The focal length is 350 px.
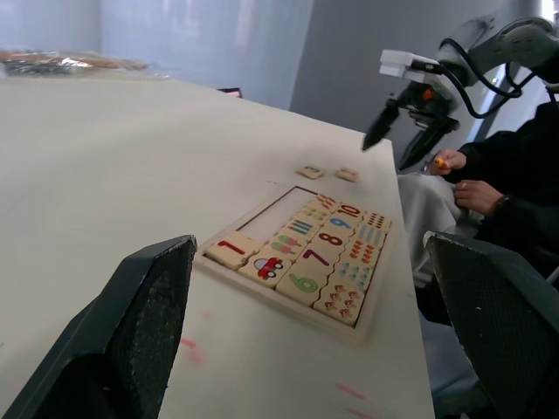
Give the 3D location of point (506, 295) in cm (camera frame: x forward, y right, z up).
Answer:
(6.8, 4.5, -1.8)

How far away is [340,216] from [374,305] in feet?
0.409

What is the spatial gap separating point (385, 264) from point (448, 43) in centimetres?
28.1

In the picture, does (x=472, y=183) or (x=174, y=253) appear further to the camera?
(x=472, y=183)

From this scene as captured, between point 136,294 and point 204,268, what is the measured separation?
0.584ft

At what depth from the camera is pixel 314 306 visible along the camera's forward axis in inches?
8.85

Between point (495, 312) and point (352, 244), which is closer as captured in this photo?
point (495, 312)

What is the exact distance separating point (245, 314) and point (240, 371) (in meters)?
0.040

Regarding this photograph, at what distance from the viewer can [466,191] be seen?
2.992ft

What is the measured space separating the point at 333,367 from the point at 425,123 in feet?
1.066

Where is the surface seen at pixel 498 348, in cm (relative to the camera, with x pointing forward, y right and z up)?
(7.1, 4.5, -2.9)

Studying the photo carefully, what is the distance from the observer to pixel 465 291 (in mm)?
82

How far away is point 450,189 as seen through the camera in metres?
0.927

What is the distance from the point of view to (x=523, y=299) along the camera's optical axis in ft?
0.209

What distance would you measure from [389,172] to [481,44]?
8.60 inches

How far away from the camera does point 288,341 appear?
0.198 metres

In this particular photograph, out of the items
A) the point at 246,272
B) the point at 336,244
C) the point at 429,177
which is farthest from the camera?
the point at 429,177

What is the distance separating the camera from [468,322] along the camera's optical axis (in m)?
0.081

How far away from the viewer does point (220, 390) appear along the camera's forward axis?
0.531 ft

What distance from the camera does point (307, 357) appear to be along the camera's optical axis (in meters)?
0.191

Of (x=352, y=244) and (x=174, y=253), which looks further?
(x=352, y=244)

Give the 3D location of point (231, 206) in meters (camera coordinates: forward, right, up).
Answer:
(0.327, -0.047, 0.001)

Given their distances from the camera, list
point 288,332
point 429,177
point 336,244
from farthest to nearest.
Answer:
point 429,177, point 336,244, point 288,332
